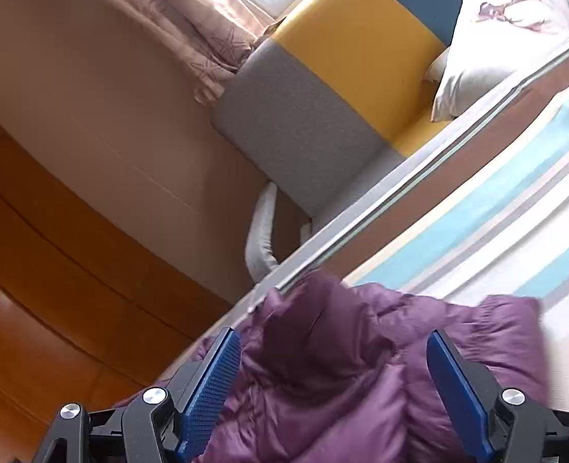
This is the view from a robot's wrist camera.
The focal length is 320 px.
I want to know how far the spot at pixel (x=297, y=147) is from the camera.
Approx. 1033 millimetres.
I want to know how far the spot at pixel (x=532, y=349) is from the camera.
Approx. 104 millimetres.
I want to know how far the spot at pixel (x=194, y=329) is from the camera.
Approx. 1616 millimetres.
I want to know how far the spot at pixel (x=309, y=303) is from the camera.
Approx. 165 millimetres.
